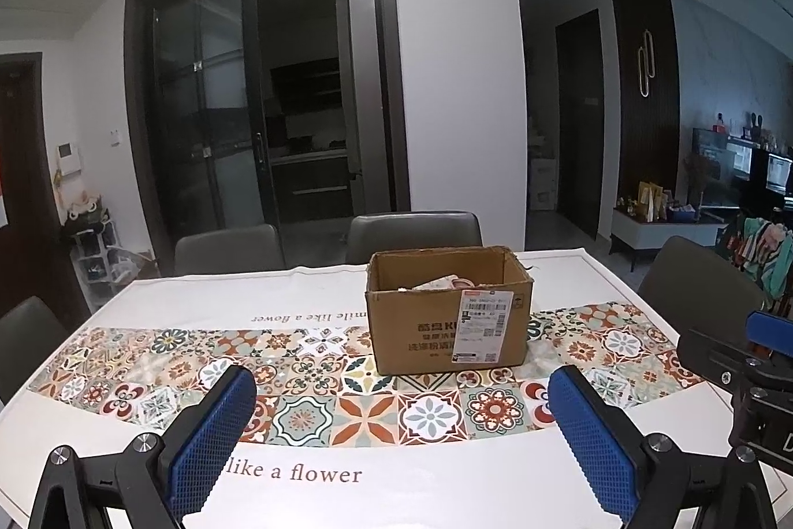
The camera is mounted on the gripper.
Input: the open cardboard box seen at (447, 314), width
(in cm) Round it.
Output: About 23 cm.
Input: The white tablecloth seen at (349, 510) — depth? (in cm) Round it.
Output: About 32 cm.
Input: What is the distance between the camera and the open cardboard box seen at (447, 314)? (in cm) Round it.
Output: About 48 cm.
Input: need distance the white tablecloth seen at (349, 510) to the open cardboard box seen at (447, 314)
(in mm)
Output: About 287 mm.
